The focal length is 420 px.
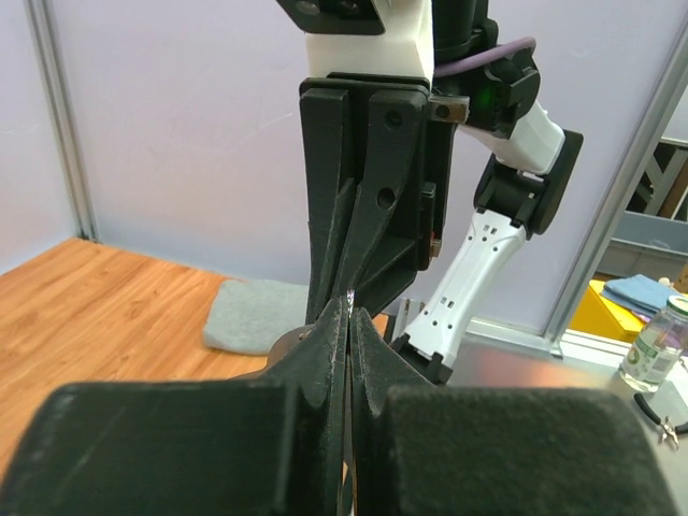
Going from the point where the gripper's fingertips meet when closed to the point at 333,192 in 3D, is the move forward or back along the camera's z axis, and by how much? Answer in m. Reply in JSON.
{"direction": "forward", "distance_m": 0.043}

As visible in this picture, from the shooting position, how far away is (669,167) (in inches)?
128.87

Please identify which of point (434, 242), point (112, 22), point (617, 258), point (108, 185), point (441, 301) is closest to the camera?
point (434, 242)

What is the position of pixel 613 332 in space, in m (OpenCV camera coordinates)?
(0.690, 0.186, 1.092)

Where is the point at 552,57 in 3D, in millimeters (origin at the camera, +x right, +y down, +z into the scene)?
(295, -299, 607)

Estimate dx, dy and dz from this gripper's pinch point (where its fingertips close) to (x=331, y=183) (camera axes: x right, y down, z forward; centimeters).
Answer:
(-0.8, -5.4, 4.2)

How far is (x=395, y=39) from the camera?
0.176m

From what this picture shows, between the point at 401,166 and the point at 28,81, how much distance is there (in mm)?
884

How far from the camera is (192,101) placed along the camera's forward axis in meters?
0.763

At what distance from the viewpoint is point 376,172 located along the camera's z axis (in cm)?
18.3

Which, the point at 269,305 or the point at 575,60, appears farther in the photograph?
the point at 269,305

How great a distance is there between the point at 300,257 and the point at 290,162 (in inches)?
7.77

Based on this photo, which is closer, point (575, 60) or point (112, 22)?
point (575, 60)

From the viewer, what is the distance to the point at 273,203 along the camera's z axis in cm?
82.6

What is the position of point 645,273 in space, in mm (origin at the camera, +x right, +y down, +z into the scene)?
(1334, 53, 1878)

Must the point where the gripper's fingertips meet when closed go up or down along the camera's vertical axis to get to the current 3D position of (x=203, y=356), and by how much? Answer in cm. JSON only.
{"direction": "down", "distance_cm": 13.1}

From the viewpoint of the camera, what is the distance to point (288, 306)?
764 mm

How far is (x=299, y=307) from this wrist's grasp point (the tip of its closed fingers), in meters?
0.626

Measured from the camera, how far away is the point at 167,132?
802mm

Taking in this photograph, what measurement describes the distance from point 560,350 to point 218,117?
2.527ft

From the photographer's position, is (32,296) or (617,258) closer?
(32,296)

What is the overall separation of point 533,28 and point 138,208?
812mm

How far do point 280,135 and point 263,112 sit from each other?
49 mm

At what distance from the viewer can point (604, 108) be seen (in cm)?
62.3

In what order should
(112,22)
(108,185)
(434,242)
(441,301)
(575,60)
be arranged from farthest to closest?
1. (108,185)
2. (112,22)
3. (575,60)
4. (441,301)
5. (434,242)

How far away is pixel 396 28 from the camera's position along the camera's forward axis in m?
0.172

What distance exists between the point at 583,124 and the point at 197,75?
64.8 cm
